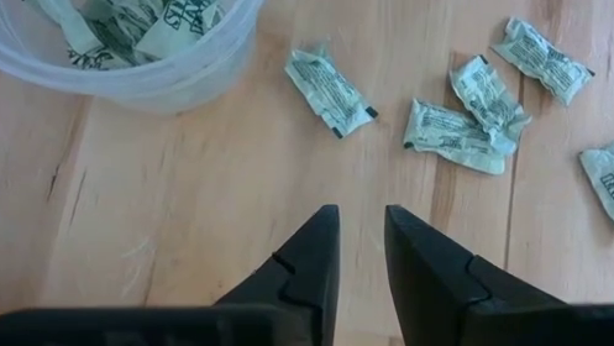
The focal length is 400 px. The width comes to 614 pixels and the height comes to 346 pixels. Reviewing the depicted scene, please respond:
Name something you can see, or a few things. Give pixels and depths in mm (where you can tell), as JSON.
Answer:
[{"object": "tabletop", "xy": [309, 185], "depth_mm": 204}, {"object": "clear cup", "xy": [174, 74]}]

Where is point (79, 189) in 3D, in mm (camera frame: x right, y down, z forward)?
(-107, 8, 196)

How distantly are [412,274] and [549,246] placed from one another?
0.17 meters

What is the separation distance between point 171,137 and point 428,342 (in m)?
0.16

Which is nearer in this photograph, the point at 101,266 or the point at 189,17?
the point at 189,17

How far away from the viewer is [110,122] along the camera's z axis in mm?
200

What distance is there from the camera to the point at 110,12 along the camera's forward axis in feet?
0.55

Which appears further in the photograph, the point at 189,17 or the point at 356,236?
the point at 356,236

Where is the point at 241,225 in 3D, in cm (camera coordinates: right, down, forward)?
(-3.1, 2.5, 20.0)

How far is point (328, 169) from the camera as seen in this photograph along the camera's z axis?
0.675 ft

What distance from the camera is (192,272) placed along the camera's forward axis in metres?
0.20

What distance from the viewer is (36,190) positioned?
194 mm

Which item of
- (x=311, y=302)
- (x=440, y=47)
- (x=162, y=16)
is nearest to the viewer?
(x=311, y=302)

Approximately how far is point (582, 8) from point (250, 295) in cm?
26.7

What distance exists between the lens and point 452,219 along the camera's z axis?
20.8cm

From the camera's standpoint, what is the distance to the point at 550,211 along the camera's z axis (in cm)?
21.2

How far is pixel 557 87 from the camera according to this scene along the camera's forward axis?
21.0 centimetres

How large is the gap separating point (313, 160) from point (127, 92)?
0.10 m
